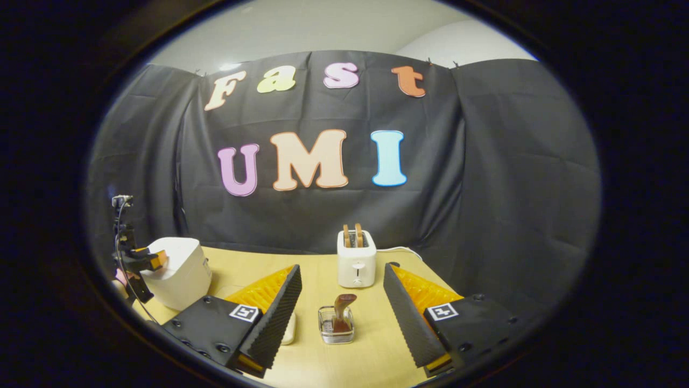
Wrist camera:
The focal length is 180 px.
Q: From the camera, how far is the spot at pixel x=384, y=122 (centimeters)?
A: 79.0 cm from the camera.
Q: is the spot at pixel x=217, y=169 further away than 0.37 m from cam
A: Yes
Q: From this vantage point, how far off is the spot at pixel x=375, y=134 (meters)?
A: Estimated at 0.793 m.
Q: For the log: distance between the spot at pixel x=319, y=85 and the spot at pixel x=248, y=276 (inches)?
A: Close to 43.1 in.
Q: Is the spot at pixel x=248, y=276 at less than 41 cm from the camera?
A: No
